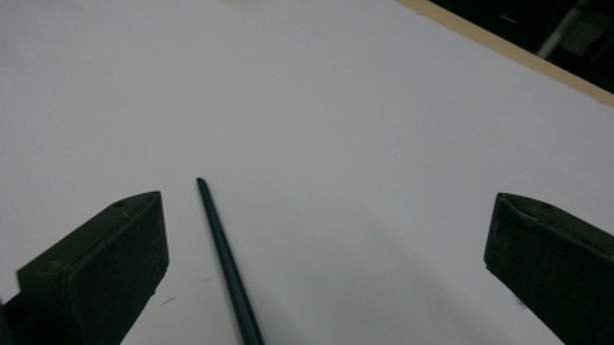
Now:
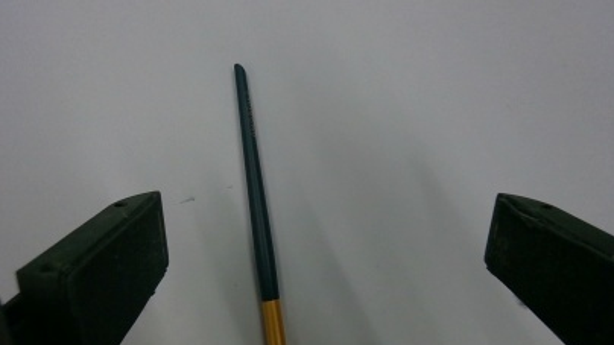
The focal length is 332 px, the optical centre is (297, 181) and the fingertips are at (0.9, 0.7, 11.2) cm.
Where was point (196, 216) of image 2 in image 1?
[178, 314]
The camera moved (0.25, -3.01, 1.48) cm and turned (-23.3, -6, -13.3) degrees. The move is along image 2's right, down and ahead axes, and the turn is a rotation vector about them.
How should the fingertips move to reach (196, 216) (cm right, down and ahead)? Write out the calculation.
In image 1: (178, 314)
Lens distortion: small
Without the rotation = (178, 314) rotated by (23.3, 6, 13.3) degrees = (212, 148)
Disparity in y = 148 − 216 = -68 px
Pixels from centre = 148 − 181 = -33 px
Depth = (focal length × move down − pixels from centre × move ahead) ÷ disparity = (332 × (-3.01) − (-33) × 1.48) ÷ (-68) = (-999.32 − (-48.84)) ÷ (-68) = -950.48 ÷ (-68) = 14.0 cm
Right of the camera = (x − centre x) × depth ÷ focal length = (196 − 297) × 14.0 ÷ 332 = -4.3 cm
Down from the camera = (y − centre y) × depth ÷ focal length = (216 − 181) × 14.0 ÷ 332 = 1.5 cm
From the fingertips = (right, down, depth) − fingertips = (-4.3, 1.5, 14.0) − (0.9, 0.7, 11.2) = (-5.2, 0.8, 2.8) cm
Between the fingers? no
